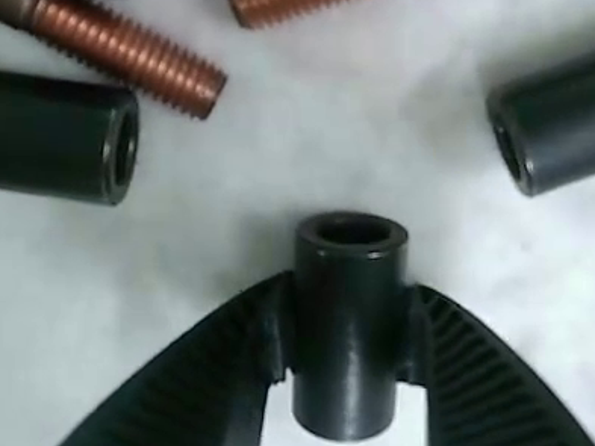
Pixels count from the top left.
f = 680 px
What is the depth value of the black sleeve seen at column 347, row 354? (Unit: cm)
Its depth is about 12 cm.

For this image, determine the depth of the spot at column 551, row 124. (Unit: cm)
Maybe 11 cm.

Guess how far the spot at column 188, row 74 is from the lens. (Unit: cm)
Somewhere near 12 cm.

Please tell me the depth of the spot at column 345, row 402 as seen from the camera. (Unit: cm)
It's about 13 cm away.

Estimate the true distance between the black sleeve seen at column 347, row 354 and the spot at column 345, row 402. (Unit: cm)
The distance is about 1 cm.

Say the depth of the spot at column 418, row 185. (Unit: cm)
Close to 13 cm.

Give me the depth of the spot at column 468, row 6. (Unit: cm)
Roughly 12 cm.

